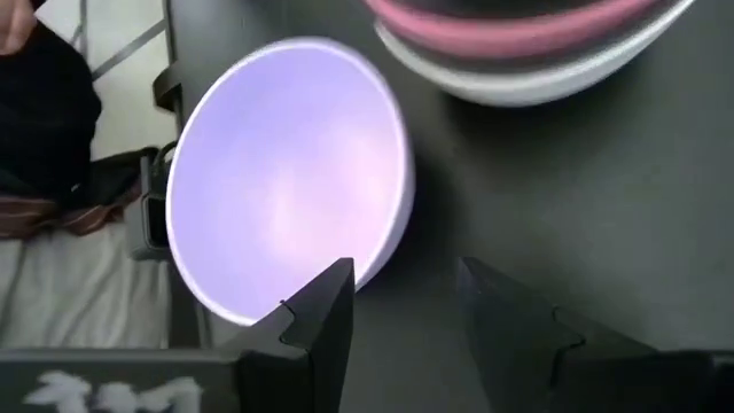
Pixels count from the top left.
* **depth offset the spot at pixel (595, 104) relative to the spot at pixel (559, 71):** 6.3 centimeters
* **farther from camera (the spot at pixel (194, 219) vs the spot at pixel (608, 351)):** the spot at pixel (194, 219)
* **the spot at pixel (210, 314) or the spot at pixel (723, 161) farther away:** the spot at pixel (210, 314)
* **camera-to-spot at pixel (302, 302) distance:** 7.4 centimeters
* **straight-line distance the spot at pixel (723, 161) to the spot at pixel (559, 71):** 10.8 centimeters
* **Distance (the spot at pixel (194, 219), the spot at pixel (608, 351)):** 22.2 centimeters
